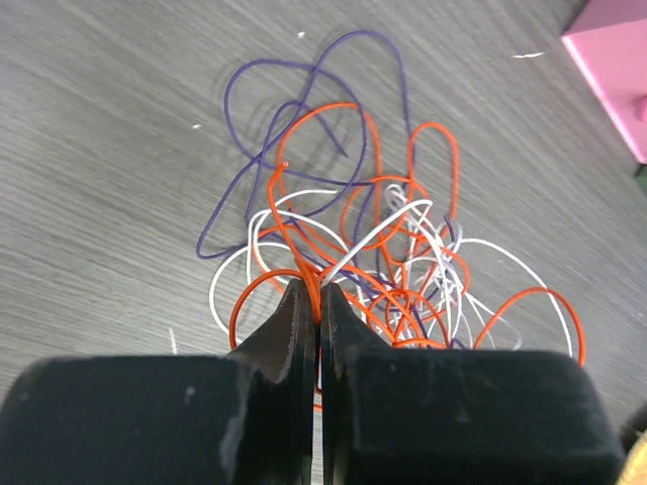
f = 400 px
what depth is the spot at (81, 115) at Answer: roughly 18.1 centimetres
Report the point-to-point distance between the spot at (81, 115) and the spot at (452, 217). Answer: roughly 22.7 centimetres
Guess how far the spot at (243, 55) is from the lens. Answer: roughly 19.9 centimetres
How far is the spot at (34, 68) from me, looking through this camera? Answer: roughly 17.0 centimetres
The spot at (391, 261): less than 70 centimetres from camera? Return a boolean. Answer: true
